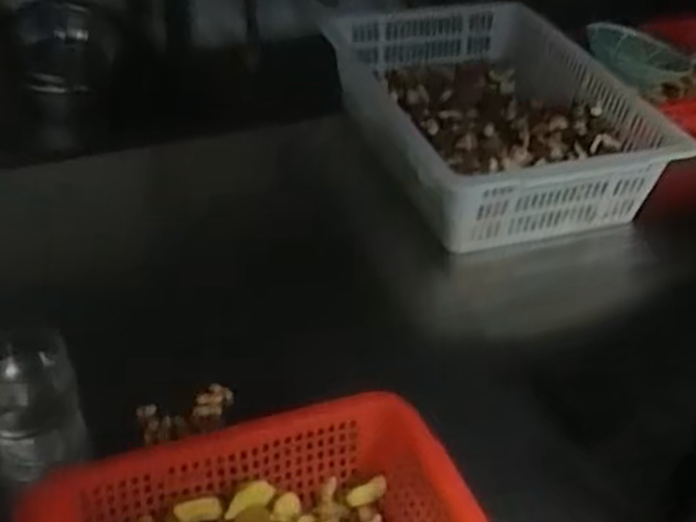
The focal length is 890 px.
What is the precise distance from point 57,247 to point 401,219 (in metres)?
0.76

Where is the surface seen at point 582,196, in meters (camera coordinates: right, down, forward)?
(0.310, -0.086, 1.175)

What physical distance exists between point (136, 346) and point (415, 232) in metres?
0.75

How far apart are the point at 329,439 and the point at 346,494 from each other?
0.06 metres

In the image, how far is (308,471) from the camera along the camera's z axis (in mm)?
808

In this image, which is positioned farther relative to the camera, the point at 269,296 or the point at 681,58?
the point at 269,296

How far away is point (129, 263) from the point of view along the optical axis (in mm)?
1917

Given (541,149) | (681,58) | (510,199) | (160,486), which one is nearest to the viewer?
(160,486)

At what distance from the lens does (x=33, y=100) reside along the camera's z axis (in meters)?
2.61

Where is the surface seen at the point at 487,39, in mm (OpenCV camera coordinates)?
(235, -373, 1488)

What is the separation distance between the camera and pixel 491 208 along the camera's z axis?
1132 millimetres

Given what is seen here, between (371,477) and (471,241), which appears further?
(471,241)

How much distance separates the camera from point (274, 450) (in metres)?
0.78

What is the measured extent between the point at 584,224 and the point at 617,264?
0.238 ft

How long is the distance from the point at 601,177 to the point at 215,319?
3.622 feet

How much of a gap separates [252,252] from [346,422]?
3.690 ft

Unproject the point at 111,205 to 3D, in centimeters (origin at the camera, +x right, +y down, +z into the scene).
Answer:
(-48.4, -11.4, 180.9)

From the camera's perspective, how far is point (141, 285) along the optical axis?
6.391 ft

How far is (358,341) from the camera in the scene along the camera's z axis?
6.685 ft

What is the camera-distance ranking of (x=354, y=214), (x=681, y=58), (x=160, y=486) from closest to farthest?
(x=160, y=486), (x=681, y=58), (x=354, y=214)

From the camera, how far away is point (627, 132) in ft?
4.17

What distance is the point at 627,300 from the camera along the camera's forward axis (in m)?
1.27

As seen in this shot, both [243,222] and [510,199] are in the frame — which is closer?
[510,199]
